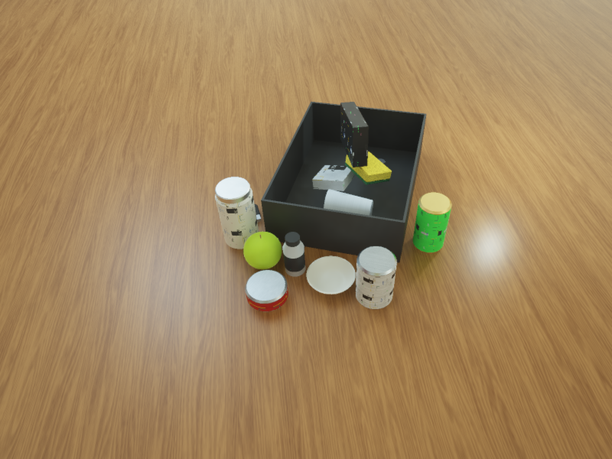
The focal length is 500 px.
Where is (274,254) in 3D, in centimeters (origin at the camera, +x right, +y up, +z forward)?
(-6.5, -5.1, 102.0)

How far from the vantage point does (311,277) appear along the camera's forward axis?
1.023 meters

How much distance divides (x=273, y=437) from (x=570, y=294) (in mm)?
636

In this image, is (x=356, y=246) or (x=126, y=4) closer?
(x=356, y=246)

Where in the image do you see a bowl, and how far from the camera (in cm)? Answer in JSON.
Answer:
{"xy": [330, 275], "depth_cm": 103.8}

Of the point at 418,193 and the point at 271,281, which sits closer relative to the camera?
the point at 271,281

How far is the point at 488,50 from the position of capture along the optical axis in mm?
1719

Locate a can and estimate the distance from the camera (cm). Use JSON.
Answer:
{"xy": [431, 222], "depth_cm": 100.5}

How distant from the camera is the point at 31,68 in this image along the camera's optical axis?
1784mm

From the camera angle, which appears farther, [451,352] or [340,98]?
[340,98]

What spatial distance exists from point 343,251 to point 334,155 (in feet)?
1.147

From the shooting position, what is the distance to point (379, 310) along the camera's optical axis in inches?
38.30

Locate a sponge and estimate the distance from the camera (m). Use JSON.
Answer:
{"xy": [371, 170], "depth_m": 1.118}

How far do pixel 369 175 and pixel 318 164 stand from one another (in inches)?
9.23

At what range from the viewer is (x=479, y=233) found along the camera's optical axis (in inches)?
43.57

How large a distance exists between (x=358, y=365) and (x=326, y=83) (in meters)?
1.013

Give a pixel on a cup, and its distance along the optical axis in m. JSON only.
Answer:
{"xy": [347, 203], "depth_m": 1.101}

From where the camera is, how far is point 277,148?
1.369 meters

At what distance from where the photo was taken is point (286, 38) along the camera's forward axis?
185.9 centimetres

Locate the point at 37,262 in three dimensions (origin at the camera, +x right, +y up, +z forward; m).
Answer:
(-0.599, -0.073, 1.109)

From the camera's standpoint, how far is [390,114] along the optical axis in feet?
4.147
